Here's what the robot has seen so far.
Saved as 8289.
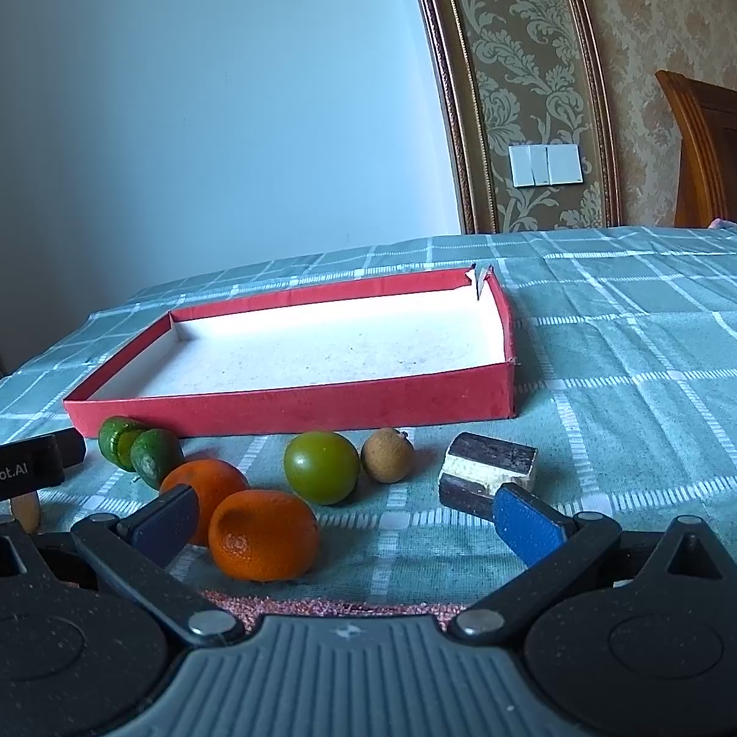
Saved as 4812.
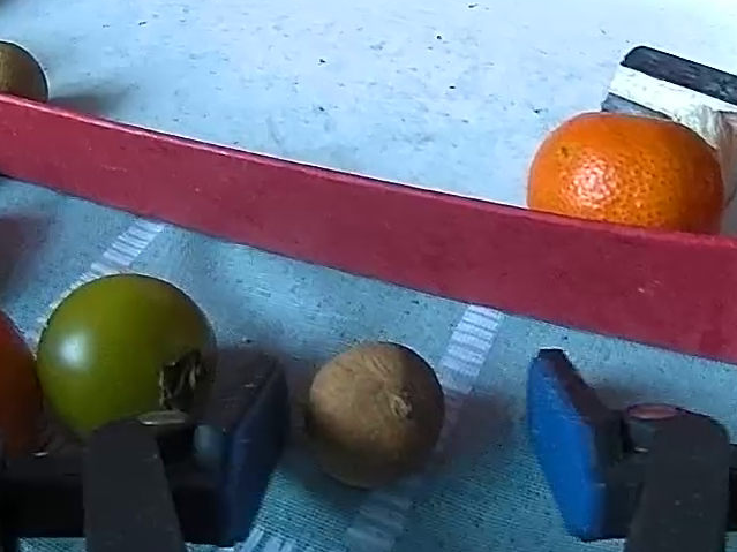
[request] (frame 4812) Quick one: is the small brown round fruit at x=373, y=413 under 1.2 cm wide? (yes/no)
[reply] no
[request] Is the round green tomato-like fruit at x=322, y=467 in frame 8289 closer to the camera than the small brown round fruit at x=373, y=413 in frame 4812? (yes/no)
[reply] no
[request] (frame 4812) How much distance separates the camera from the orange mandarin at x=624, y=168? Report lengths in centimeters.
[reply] 17.0 cm
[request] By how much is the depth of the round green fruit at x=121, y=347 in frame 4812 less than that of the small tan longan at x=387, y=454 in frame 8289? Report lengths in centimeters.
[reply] 6.3 cm
